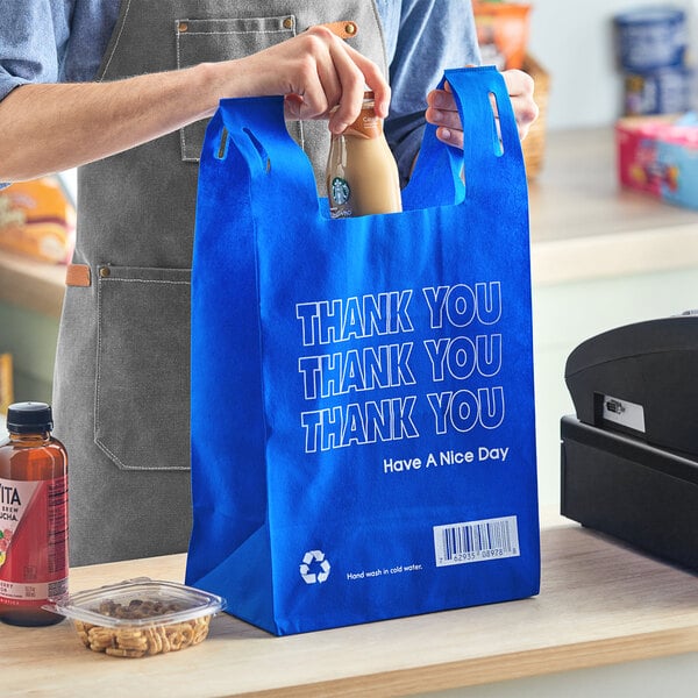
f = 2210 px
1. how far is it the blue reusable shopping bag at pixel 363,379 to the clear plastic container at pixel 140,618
They're about 0.28 metres apart.
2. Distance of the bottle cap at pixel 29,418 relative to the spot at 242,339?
Around 0.20 metres.
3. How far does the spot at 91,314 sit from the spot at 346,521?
They're about 0.60 metres apart.
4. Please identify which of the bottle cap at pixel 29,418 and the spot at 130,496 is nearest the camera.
The bottle cap at pixel 29,418, by the look of it.
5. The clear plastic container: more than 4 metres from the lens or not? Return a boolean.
False
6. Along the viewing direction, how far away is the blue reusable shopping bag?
Its depth is about 1.94 metres.
